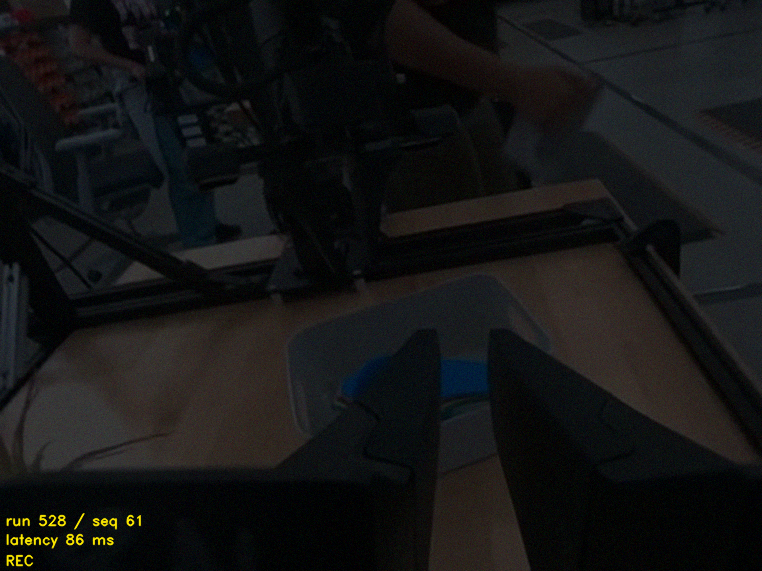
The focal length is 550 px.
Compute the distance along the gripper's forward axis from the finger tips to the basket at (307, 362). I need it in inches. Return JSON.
{"value_in": 12.5}
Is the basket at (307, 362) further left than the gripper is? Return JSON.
{"value": true}
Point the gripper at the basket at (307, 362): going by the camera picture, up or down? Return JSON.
{"value": "down"}
